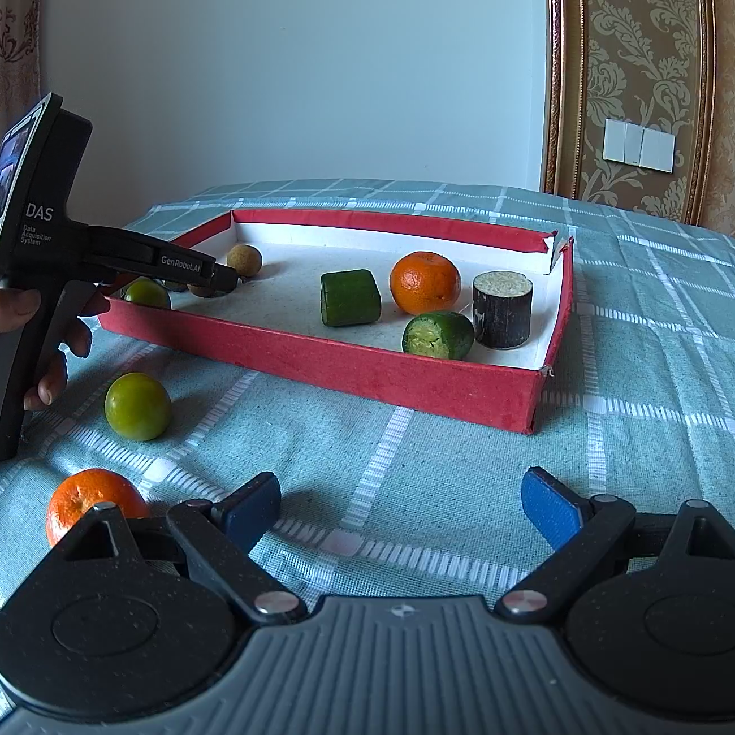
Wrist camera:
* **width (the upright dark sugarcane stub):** 3 centimeters
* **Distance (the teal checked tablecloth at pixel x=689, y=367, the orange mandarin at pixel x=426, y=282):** 18 centimeters
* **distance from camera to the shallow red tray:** 19 centimeters
